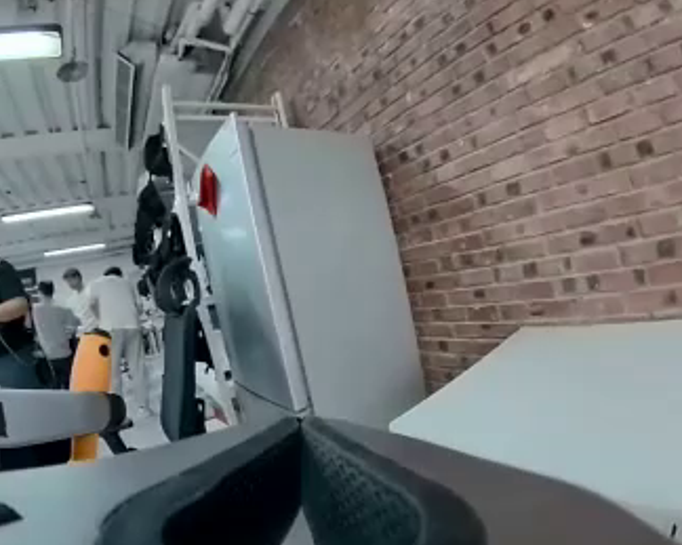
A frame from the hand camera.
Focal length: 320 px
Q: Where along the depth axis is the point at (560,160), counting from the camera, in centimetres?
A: approx. 75 centimetres
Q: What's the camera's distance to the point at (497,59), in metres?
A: approx. 0.80 metres
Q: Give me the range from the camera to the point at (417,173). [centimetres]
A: approx. 111 centimetres
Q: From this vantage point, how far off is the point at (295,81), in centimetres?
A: approx. 153 centimetres
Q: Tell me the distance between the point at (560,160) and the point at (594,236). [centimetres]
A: approx. 22 centimetres
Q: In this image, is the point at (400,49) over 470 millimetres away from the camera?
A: yes
